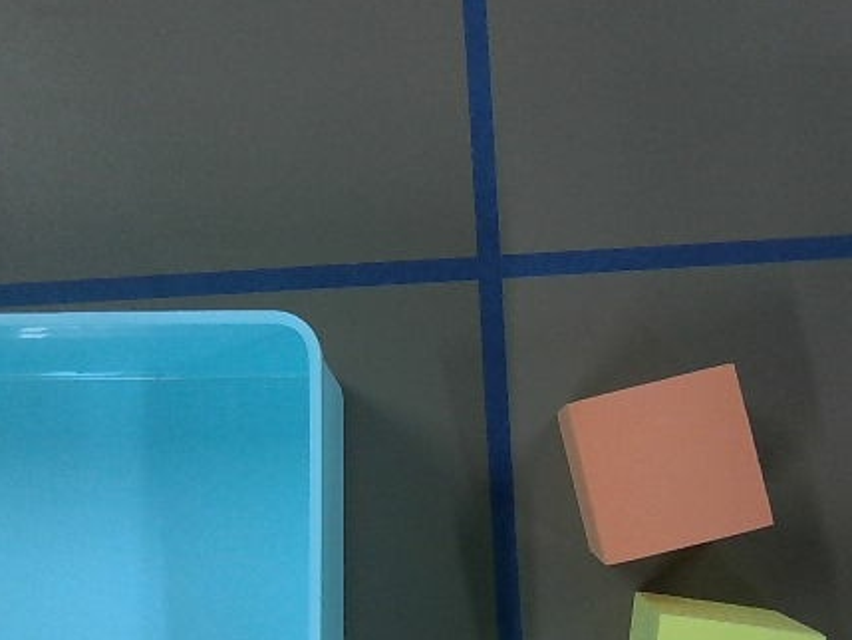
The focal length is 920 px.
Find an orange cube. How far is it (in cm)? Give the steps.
Pixel: (662, 456)
Edge pixels: (644, 384), (684, 546)
Apparent size = √((684 - 644)² + (546 - 384)²) = 167 px
True size ≈ 6.0 cm
Distance from the camera = focal length × true size / apparent size = 920 × 6.0 / 167 = 33.1 cm
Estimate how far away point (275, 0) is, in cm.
40.3
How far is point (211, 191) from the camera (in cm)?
40.1
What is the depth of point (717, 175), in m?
0.397
